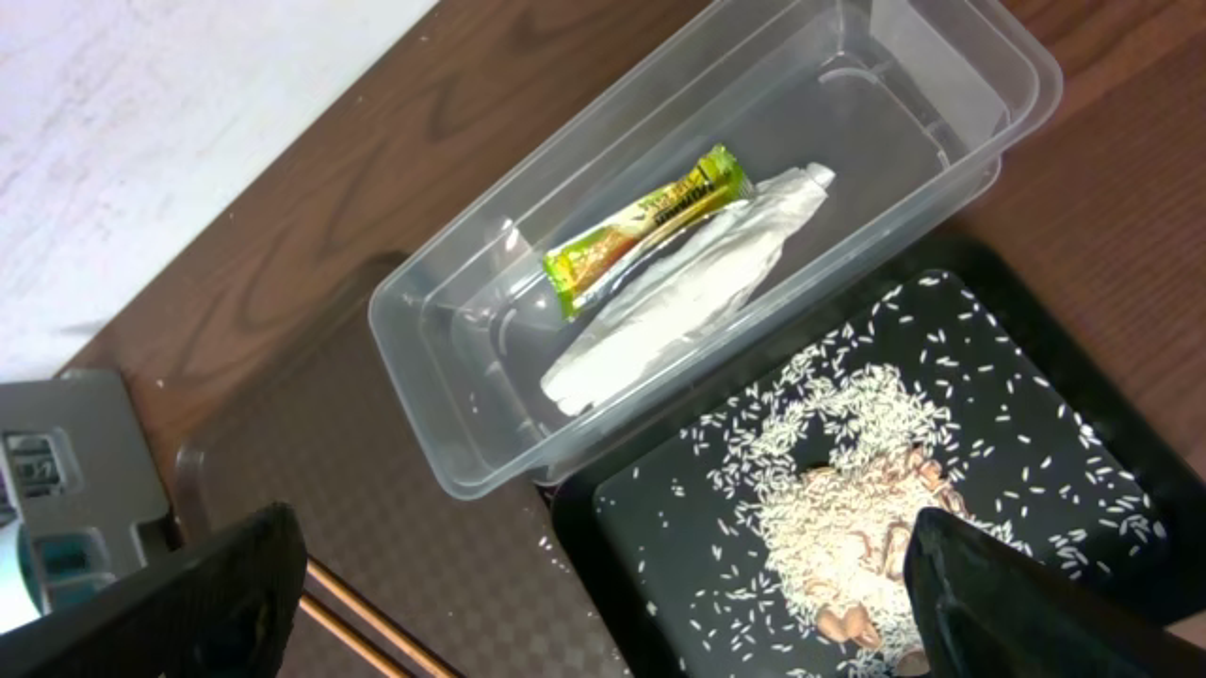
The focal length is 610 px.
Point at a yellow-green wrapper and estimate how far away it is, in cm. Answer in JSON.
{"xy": [713, 185], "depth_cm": 35.3}
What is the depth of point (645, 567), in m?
0.366
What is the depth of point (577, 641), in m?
0.377
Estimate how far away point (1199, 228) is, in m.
0.284
